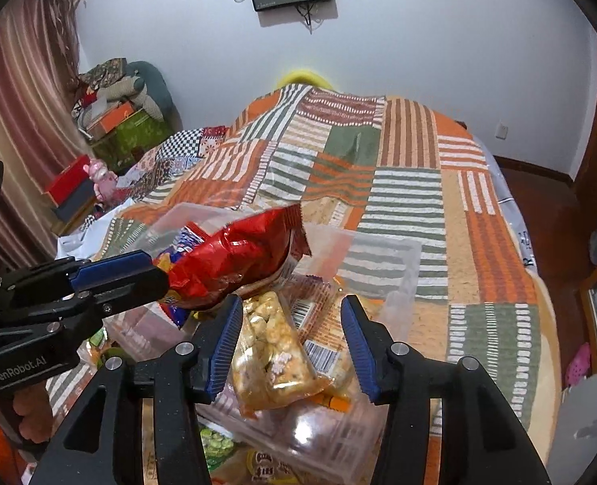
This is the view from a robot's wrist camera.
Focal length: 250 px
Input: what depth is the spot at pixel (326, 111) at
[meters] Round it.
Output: 0.51 meters
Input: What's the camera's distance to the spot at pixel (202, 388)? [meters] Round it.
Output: 0.06 meters
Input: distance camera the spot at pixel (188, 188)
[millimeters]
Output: 446 millimeters
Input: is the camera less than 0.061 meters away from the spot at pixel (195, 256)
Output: No
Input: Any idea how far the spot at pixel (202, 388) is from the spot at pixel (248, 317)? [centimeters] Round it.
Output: 9 centimeters
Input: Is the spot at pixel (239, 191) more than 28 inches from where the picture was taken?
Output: No
